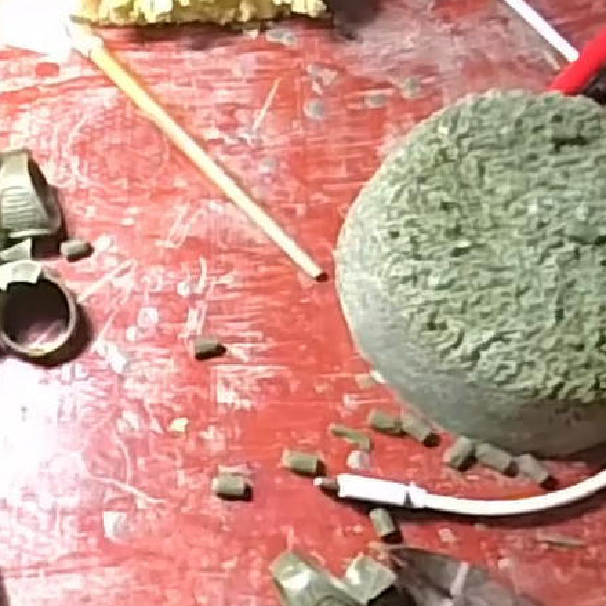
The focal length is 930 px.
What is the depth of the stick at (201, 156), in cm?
32.9
